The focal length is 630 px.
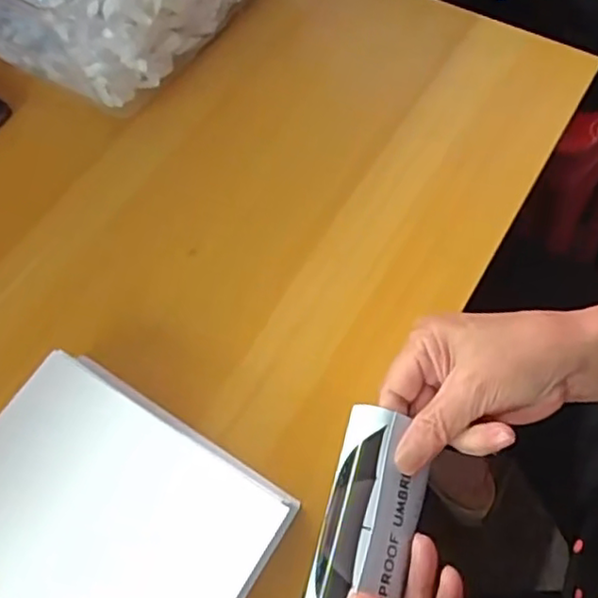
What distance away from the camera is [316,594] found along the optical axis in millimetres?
317

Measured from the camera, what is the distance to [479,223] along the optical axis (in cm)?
47.0

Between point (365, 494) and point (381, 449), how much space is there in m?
0.024

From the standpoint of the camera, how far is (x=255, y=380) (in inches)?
17.40

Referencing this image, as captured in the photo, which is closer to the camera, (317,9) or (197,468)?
(197,468)

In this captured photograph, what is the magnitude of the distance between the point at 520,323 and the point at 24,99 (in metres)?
0.458

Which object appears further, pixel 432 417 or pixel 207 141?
pixel 207 141

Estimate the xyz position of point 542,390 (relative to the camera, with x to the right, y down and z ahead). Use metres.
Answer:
(0.128, 0.047, 0.321)

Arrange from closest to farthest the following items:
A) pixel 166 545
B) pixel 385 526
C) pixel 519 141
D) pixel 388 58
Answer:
pixel 385 526 → pixel 166 545 → pixel 519 141 → pixel 388 58

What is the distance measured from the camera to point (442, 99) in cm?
52.8

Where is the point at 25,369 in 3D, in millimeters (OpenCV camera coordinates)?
(-196, 49, 484)

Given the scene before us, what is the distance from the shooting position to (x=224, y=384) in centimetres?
44.4

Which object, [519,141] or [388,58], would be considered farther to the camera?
[388,58]

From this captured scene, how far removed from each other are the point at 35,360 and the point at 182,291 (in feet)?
0.388

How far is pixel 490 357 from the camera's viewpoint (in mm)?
320

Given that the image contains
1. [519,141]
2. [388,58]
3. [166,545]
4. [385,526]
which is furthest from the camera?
[388,58]

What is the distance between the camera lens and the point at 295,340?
44.9cm

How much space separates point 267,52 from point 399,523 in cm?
42.1

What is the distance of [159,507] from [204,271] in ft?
0.561

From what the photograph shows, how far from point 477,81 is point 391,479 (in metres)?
0.366

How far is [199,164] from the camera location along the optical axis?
0.510 metres

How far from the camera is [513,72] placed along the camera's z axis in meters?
0.529

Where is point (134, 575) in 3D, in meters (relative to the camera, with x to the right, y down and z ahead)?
(-0.088, 0.150, 0.367)
